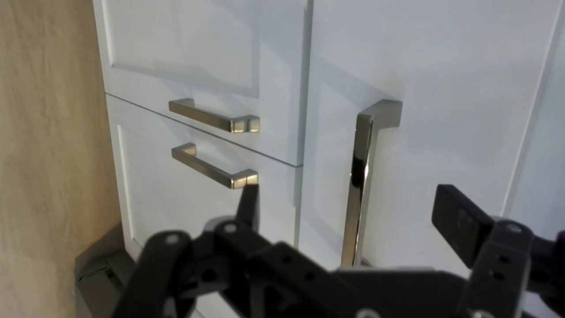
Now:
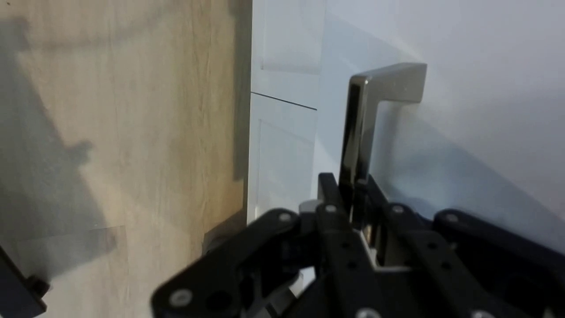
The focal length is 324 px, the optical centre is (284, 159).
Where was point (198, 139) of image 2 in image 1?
[48, 151]
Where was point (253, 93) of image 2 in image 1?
[108, 95]
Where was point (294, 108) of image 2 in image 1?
[149, 115]
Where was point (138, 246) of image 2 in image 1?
out of view
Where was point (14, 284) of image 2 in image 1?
out of view
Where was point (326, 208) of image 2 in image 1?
on the gripper
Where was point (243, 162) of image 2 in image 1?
[114, 170]
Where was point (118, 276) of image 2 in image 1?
out of view
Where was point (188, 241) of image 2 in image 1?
[54, 270]
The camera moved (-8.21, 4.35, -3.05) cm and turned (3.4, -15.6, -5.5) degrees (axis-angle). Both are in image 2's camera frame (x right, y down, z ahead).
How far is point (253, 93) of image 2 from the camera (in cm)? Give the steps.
Same point in image 1: (108, 95)
Lens distortion: small
With the camera's turn undone = (108, 95) rotated by (-3.4, 15.6, 5.5) degrees = (216, 109)
Disparity in x = 216 − 253 = -37 px
Pixels from centre = 216 − 284 = -68 px
Depth = (focal length × move right − pixels from centre × move ahead) / disparity = (324 × (-8.21) − (-68) × (-3.05)) / (-37) = (-2660.04 − 207.4) / (-37) = -2867.44 / (-37) = 77.5 cm
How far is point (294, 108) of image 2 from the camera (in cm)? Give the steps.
Same point in image 1: (149, 115)
Lens distortion: small
With the camera's turn undone = (149, 115) rotated by (-3.4, 15.6, 5.5) degrees = (248, 129)
Disparity in x = 248 − 294 = -46 px
Pixels from centre = 248 − 284 = -36 px
Depth = (focal length × move right − pixels from centre × move ahead) / disparity = (324 × (-8.21) − (-36) × (-3.05)) / (-46) = (-2660.04 − 109.8) / (-46) = -2769.84 / (-46) = 60.2 cm
